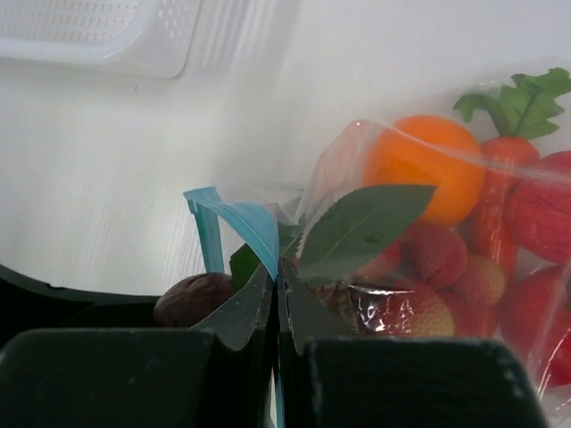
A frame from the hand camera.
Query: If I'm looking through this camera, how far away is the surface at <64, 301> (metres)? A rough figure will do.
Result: 0.16 m
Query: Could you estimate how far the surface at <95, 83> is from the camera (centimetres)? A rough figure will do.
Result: 35 cm
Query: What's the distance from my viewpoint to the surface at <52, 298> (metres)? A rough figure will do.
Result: 0.15 m
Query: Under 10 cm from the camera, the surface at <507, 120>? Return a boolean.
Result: false
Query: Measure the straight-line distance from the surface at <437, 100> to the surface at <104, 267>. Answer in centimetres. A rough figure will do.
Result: 32 cm
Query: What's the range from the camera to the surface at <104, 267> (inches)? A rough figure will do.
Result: 13 in
